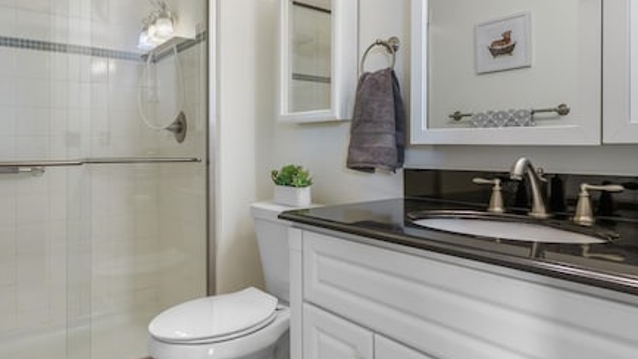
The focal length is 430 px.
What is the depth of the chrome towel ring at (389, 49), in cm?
156.5
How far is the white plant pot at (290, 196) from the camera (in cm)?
175.1
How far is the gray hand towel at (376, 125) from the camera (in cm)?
148.3
